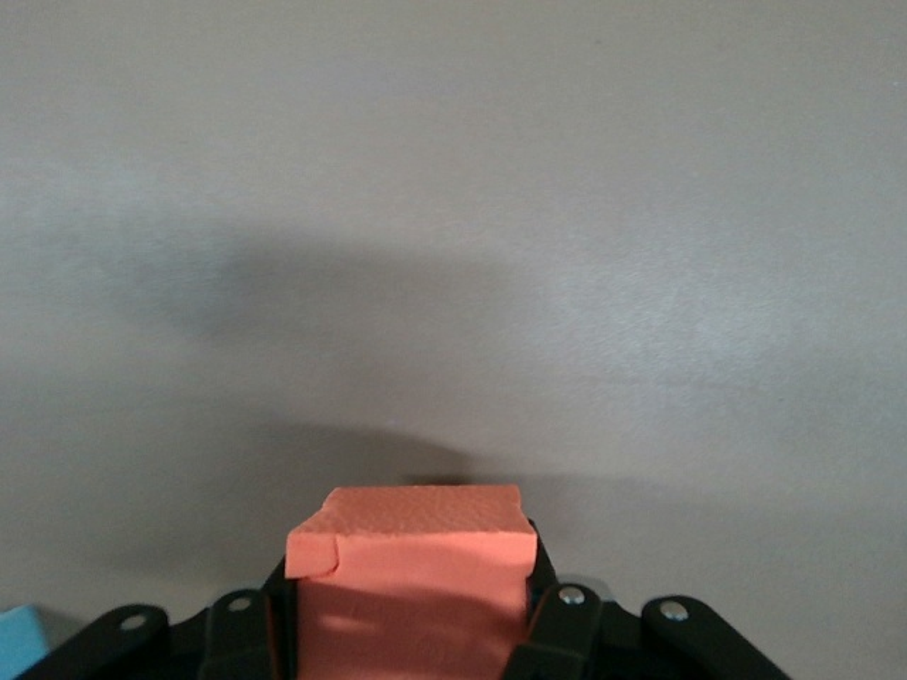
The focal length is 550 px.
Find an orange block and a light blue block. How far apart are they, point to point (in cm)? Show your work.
Orange block: at (411, 573), depth ≈ 12.1 cm
Light blue block: at (23, 645), depth ≈ 20.8 cm
Offset across the image ≈ 16.8 cm
Depth offset = 20.8 − 12.1 = 8.7 cm
Distance = √(offset across the image² + depth offset²) = √(16.8² + 8.7²) = 18.9 cm
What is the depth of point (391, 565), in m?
0.121
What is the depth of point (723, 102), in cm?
19.6
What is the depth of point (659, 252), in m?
0.201
